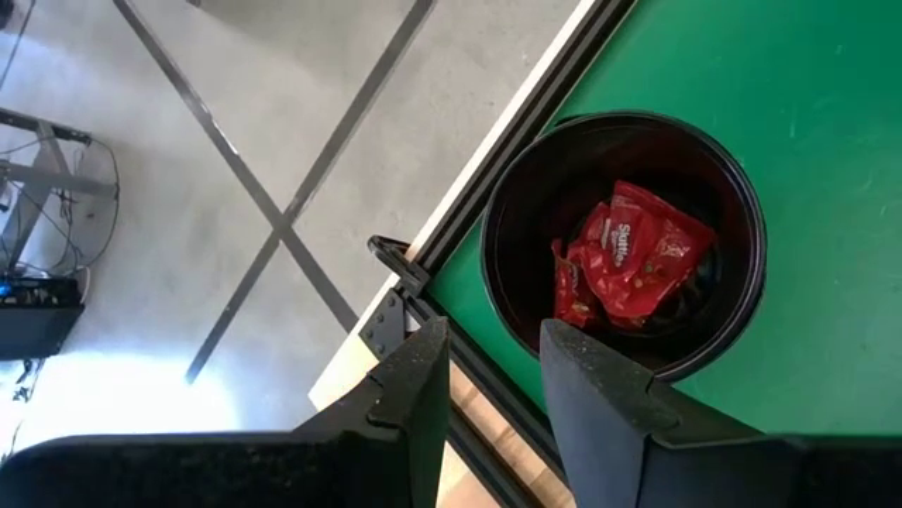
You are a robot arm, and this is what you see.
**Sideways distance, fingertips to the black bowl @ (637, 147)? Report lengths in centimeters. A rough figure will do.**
right: 10 cm

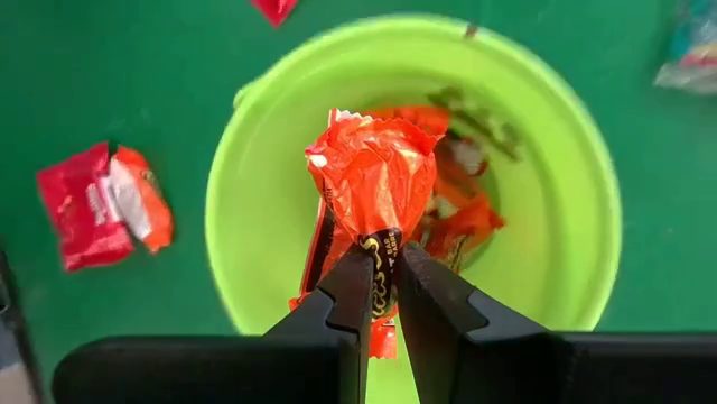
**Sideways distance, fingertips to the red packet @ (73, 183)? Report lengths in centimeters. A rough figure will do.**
left: 24 cm

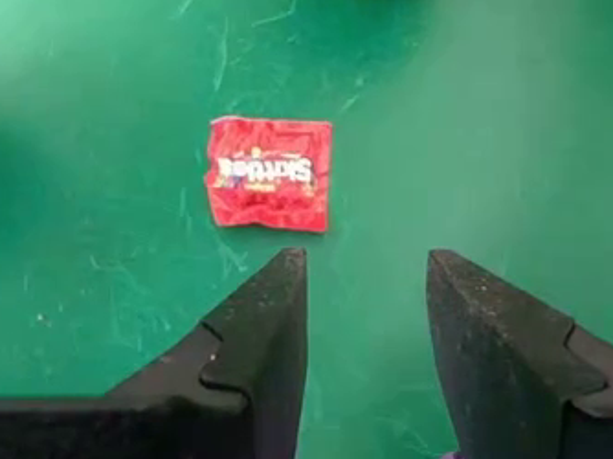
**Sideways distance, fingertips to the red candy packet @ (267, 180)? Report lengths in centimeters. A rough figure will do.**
left: 4 cm

